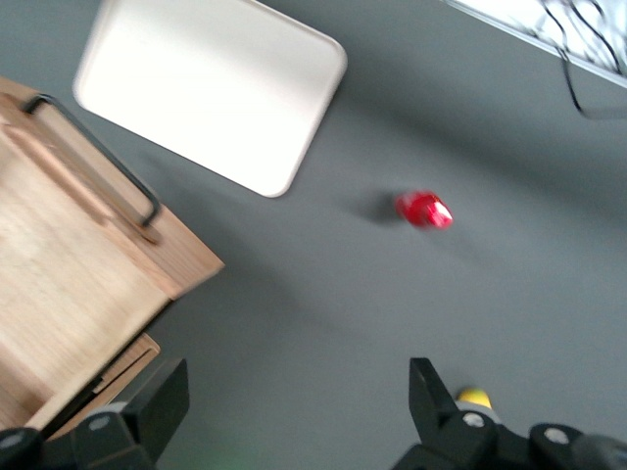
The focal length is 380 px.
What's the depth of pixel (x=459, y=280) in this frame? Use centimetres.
Around 63.8 cm.
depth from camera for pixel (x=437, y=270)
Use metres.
It's 0.637 m away.
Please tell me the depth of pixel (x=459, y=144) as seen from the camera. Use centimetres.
The camera is 61.2 cm from pixel (x=459, y=144).
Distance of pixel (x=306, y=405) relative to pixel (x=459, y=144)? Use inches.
Estimated: 20.5 in.
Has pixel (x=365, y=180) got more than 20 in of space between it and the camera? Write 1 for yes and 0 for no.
1
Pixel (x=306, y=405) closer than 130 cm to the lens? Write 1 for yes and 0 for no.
1
